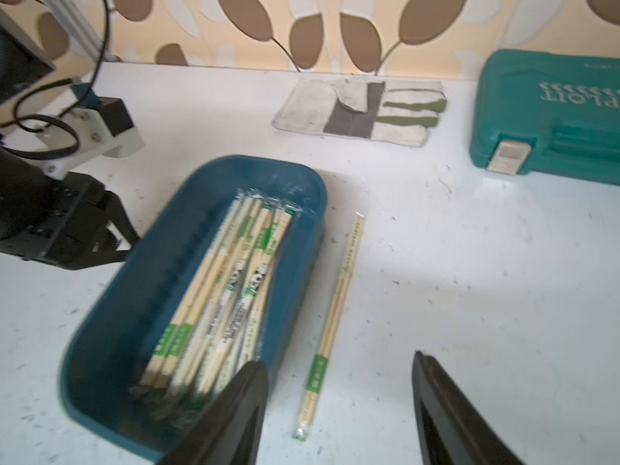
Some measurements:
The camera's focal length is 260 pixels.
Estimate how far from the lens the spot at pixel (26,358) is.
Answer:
12 inches.
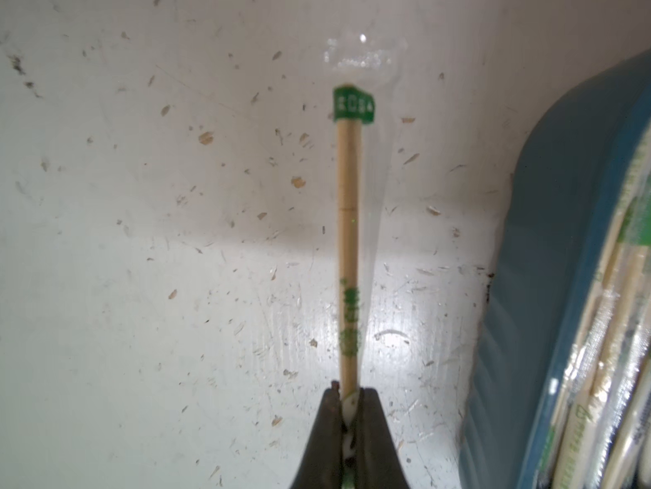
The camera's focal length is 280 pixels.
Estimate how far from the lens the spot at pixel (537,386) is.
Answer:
3 inches.
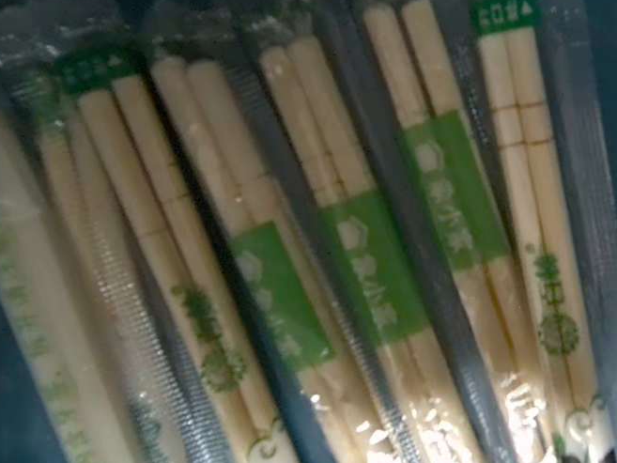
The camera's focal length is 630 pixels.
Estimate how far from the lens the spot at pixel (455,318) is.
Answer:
5 inches.
